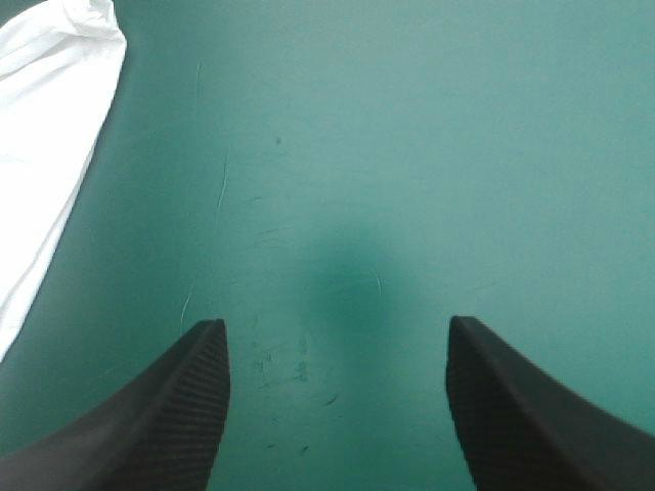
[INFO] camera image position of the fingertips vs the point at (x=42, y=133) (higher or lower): lower
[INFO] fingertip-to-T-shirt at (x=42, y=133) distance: 10 in
